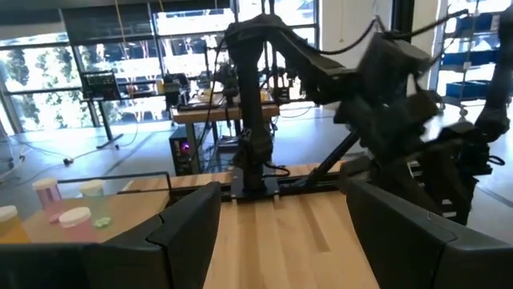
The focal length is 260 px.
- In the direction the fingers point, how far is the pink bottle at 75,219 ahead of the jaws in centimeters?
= 12.3
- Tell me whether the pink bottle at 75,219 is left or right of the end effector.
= left
